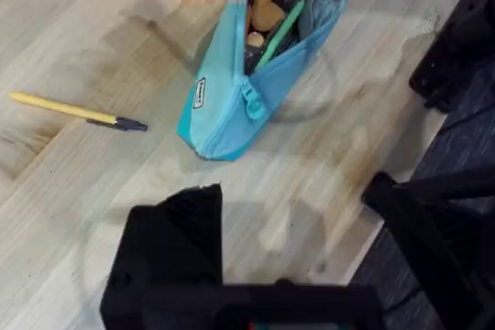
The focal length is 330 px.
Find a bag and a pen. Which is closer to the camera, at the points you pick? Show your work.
Bag: at (239, 93), depth ≈ 29.6 cm
Pen: at (79, 113), depth ≈ 36.0 cm
Depths: 29.6 < 36.0
Closer to the camera: bag
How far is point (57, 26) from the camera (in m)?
0.381
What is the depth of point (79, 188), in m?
0.355
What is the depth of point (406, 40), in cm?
45.0
